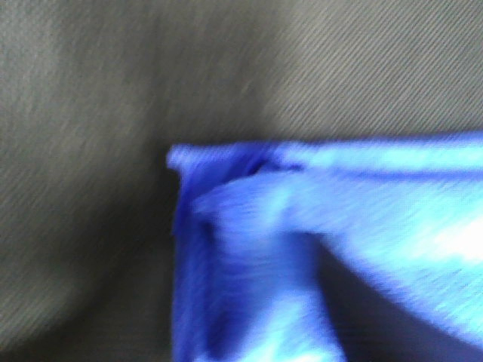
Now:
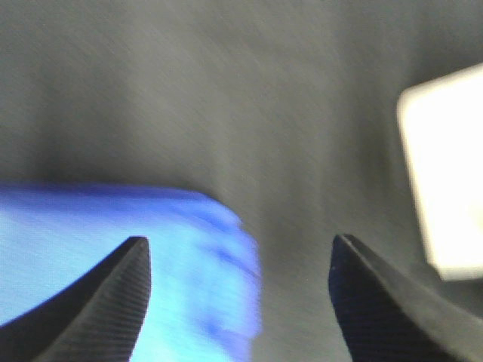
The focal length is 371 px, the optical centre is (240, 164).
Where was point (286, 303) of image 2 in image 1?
out of view
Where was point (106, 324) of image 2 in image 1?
on the gripper
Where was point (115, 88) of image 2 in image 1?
out of view
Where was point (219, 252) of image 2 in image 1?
out of view
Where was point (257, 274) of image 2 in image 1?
out of view
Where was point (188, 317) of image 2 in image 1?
out of view
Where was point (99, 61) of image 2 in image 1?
out of view
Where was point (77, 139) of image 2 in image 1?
out of view
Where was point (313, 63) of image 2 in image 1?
out of view
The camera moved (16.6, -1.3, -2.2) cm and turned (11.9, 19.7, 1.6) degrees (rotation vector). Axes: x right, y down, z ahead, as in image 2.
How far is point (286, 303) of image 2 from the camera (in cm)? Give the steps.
Match in image 1: out of view, so can't triangulate
Estimated depth ≈ 30.0 cm
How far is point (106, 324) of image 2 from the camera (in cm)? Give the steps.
Match in image 1: it moves with the camera, so can't triangulate
Estimated depth ≈ 8.4 cm
